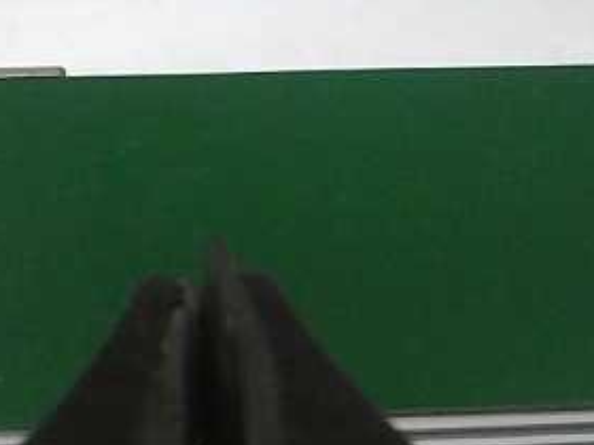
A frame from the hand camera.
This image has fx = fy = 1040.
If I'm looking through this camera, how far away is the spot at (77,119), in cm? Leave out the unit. 38.7
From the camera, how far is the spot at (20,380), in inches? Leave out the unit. 12.5
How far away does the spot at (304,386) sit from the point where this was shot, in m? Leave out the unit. 0.090
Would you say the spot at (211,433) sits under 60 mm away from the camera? no
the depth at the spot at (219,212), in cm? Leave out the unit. 36.7
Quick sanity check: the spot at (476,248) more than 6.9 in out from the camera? yes
